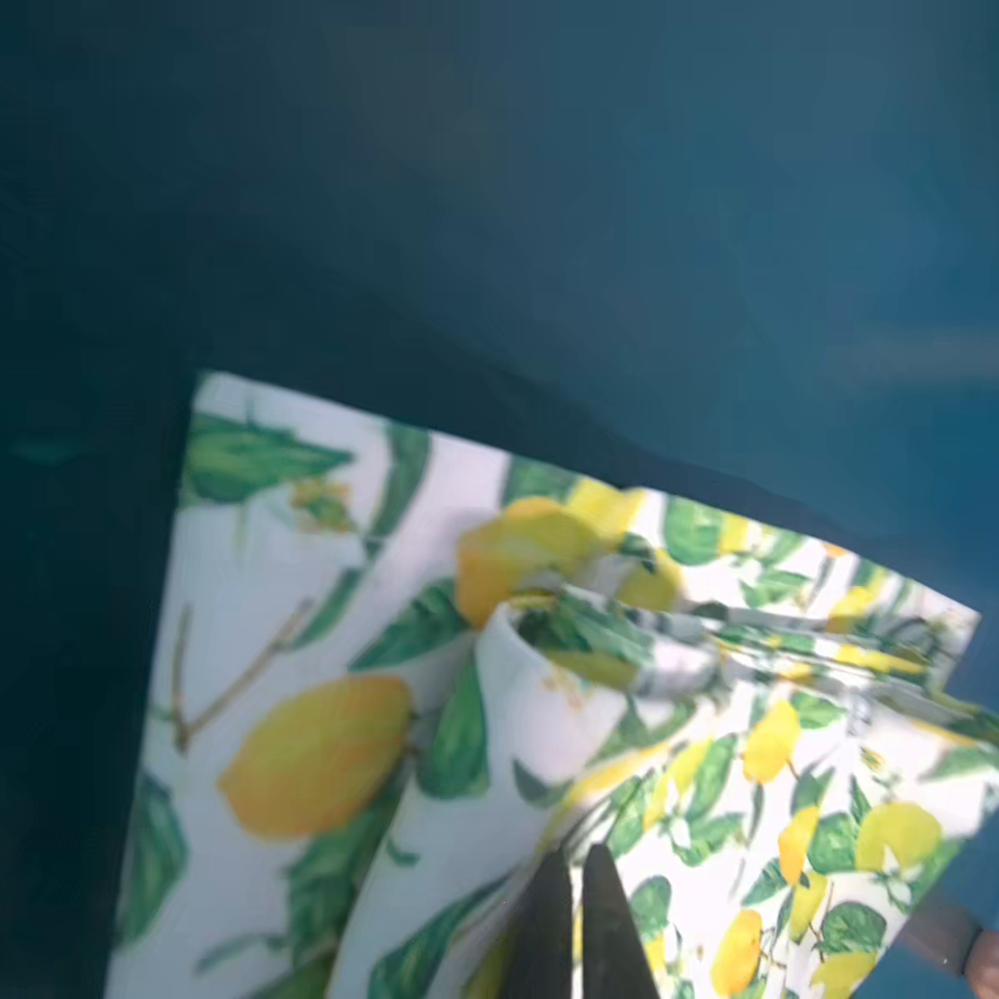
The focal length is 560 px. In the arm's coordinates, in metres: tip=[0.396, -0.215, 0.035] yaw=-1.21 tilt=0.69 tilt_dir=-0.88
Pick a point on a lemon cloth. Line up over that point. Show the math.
Lemon cloth: pixel (362, 532)
Spot straight below the gripper: (499, 788)
Gap right in the picture ≈ -0.025 m
Gap up in the picture ≈ 0.055 m
Picture right, in the arm's axes = (cos(yaw), sin(yaw)) = (cos(-1.21), sin(-1.21)) = (0.353, -0.936)
Picture up, in the arm's axes = (-sin(yaw), cos(yaw)) = (0.936, 0.353)
Move = gap right * picture right + gap up * picture up = -0.025 * (0.353, -0.936) + 0.055 * (0.936, 0.353) = (0.043, 0.043) m
Target = tip + move = (0.396, -0.215) + (0.043, 0.043) = (0.439, -0.172) m
Length of the move = sqrt(0.043^2 + 0.043^2) = 0.061 m
Lined up before the move (within 0.02 m)? 0.061 >= 0.02, so no
